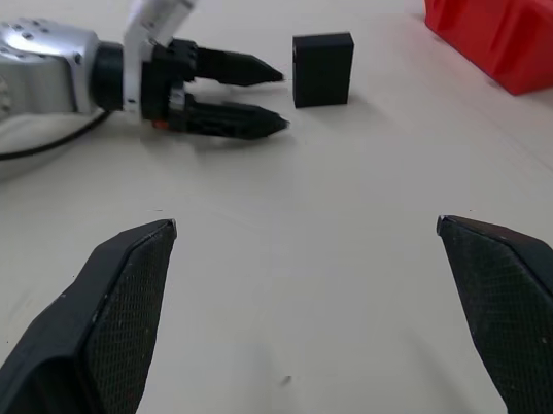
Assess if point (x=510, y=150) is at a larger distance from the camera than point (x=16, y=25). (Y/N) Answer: Y
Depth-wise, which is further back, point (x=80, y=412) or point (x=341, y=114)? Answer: point (x=341, y=114)
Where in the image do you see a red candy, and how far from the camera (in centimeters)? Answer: No red candy in view
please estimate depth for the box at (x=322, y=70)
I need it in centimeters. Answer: 31.7
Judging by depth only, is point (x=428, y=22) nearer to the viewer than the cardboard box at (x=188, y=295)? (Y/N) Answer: No cardboard box visible
